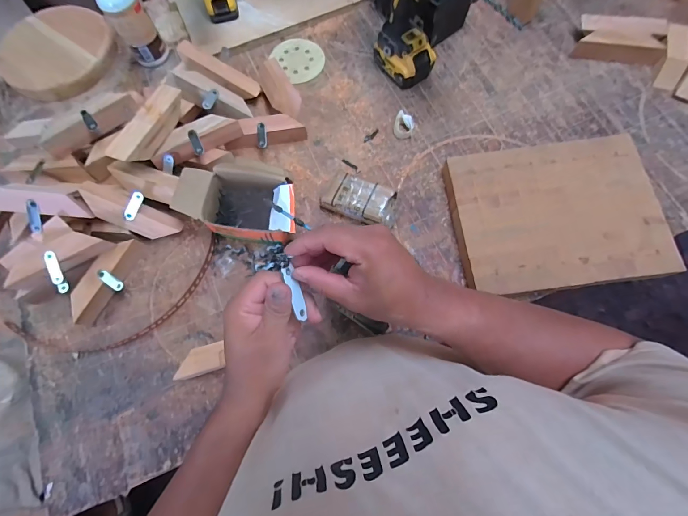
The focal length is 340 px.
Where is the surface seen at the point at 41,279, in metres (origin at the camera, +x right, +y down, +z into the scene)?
(-0.494, 0.035, 0.555)

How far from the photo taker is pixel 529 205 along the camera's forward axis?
0.581m

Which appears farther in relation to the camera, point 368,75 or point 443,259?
point 368,75

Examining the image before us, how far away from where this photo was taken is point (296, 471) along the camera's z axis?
0.724 feet

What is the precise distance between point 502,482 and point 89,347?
0.650 meters

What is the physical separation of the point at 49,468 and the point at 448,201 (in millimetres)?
776

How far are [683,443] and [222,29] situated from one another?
0.944 m

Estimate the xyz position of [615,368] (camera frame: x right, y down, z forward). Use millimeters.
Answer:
(224, 91, 281)

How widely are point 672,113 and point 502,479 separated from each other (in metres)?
0.852

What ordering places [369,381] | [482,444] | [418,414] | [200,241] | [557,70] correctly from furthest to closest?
[557,70], [200,241], [369,381], [418,414], [482,444]

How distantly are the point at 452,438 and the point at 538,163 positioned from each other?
555mm

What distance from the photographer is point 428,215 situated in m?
0.622

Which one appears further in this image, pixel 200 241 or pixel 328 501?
pixel 200 241

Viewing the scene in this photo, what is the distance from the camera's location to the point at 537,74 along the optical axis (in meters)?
0.704

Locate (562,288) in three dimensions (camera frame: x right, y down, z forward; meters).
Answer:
(0.348, 0.048, 0.543)

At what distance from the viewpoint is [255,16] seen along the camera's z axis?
763mm

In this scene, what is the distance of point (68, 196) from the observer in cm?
54.5

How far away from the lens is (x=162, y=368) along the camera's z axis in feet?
1.839

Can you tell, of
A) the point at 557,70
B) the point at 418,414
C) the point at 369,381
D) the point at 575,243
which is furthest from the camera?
the point at 557,70

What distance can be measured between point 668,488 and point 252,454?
0.248 meters

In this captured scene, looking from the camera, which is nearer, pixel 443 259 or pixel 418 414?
pixel 418 414

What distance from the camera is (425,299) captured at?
285 millimetres

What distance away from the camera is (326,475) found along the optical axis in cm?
21.3
